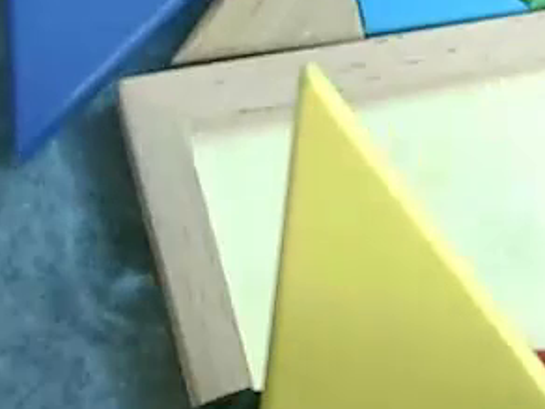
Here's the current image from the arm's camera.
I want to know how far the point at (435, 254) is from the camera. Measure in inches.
3.6
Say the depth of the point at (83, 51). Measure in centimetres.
13.5
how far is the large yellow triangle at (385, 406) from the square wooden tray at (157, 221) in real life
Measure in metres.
0.051
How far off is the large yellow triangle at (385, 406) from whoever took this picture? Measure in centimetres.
9.9
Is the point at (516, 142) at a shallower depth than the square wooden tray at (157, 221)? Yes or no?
no
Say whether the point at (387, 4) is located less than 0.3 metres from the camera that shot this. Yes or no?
yes
